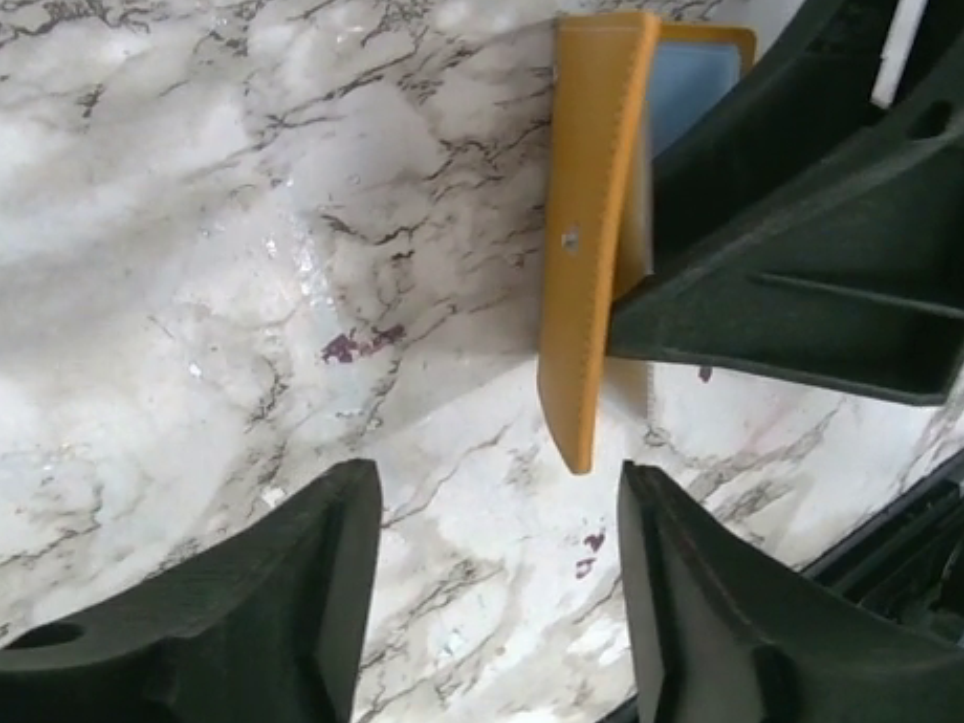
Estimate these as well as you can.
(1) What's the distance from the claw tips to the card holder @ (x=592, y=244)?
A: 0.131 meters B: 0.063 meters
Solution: B: 0.063 meters
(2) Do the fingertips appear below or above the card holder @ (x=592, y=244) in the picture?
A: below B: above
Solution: A: below
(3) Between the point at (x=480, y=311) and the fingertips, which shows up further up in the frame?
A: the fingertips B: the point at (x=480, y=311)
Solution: B: the point at (x=480, y=311)
